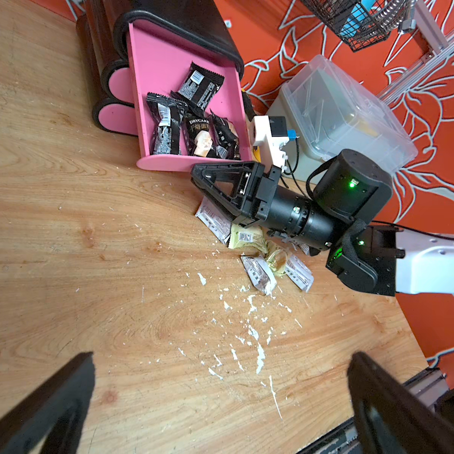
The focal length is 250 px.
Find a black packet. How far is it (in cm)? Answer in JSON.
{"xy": [167, 109], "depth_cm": 31.2}
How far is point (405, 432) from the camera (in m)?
0.067
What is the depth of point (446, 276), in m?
0.276
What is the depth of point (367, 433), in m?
0.083
